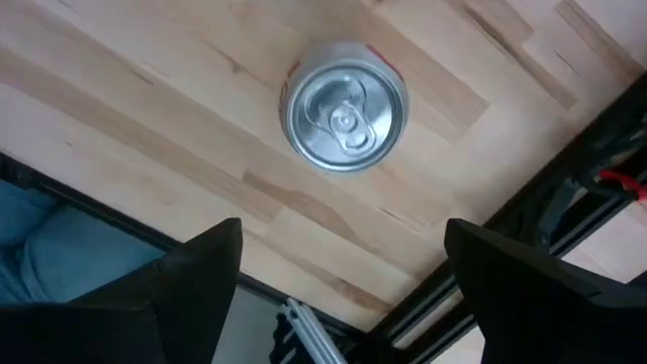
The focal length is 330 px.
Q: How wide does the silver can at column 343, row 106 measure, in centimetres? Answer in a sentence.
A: The estimated width of the silver can at column 343, row 106 is 6.1 centimetres.
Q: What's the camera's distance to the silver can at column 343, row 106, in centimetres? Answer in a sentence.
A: Looking through the camera, the silver can at column 343, row 106 is about 14.9 centimetres away.
